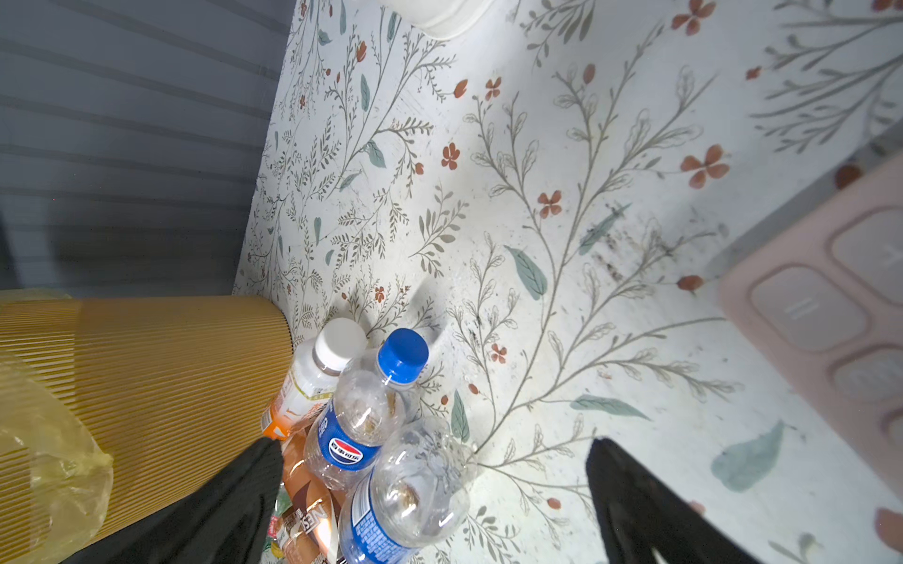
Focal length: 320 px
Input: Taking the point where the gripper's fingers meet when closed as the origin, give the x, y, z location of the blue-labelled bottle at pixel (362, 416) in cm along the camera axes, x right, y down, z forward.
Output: -4.9, 4.1, 12.5
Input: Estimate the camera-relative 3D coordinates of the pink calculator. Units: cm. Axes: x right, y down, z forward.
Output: 11.1, 1.1, 9.5
